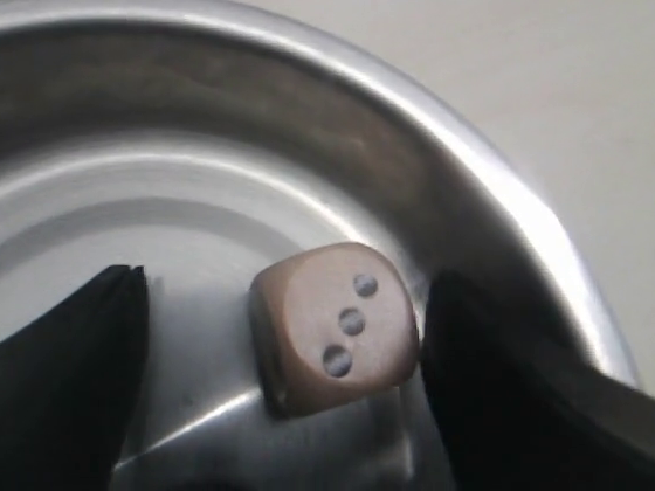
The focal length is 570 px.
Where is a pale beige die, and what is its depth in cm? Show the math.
Position in the image: (337, 329)
Opposite edges: (310, 250), (354, 400)
Size in the image = sqrt((354 - 310)^2 + (400 - 250)^2) = 156 px
Real size ≈ 2.9 cm
Depth = focal length * real size / size in the image = 570 * 2.9 / 156 = 10.6 cm
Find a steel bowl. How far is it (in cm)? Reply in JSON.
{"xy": [483, 175], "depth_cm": 11.7}
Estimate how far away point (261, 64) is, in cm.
13.1
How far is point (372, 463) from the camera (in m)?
0.131
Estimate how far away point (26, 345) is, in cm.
8.2
